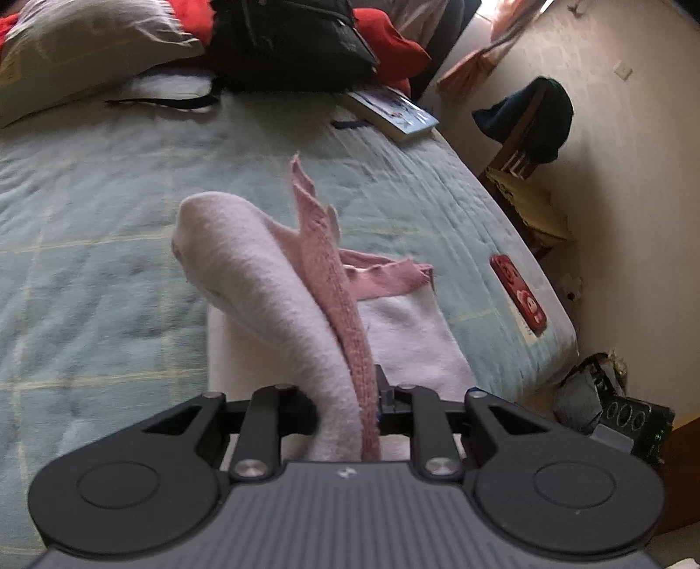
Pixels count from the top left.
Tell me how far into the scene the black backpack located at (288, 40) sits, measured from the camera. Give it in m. 0.448
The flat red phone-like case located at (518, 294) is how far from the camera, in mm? 559
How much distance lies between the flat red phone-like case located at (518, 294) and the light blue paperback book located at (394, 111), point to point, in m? 0.542
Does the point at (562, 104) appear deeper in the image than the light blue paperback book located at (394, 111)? yes
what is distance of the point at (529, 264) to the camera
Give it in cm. 68.0
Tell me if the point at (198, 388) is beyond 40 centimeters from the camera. no
